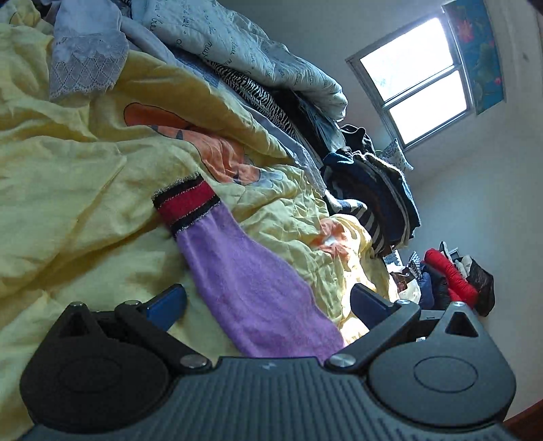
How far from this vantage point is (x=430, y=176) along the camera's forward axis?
239.1 centimetres

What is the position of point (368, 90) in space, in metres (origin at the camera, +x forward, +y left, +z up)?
(1.678, -0.782, 1.059)

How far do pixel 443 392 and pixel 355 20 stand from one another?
1948 mm

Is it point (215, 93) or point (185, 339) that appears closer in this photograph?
point (185, 339)

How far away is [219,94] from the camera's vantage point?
9.49 inches

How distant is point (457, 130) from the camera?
1920mm

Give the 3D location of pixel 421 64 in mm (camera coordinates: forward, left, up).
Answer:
(1492, -1258, 1318)

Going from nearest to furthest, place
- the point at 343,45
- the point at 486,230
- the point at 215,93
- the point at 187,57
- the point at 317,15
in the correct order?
1. the point at 215,93
2. the point at 187,57
3. the point at 317,15
4. the point at 343,45
5. the point at 486,230

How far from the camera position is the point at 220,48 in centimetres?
42.2

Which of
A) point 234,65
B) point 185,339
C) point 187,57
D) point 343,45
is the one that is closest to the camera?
point 185,339

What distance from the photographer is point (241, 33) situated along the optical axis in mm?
590

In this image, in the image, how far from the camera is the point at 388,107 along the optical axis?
5.875 ft

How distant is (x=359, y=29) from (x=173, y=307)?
76.75 inches

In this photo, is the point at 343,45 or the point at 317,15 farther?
the point at 343,45

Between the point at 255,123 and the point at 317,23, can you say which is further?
the point at 317,23

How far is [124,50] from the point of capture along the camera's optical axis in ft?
0.483

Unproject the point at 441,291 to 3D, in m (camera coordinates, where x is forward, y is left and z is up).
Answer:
(1.303, -1.104, -0.423)

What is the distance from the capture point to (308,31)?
1317 mm

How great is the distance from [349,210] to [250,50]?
44.9 centimetres

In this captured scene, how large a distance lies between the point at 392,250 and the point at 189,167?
1.830 ft

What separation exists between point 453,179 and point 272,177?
279.0cm

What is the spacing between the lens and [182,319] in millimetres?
129

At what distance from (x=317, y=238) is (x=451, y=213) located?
2.508 meters
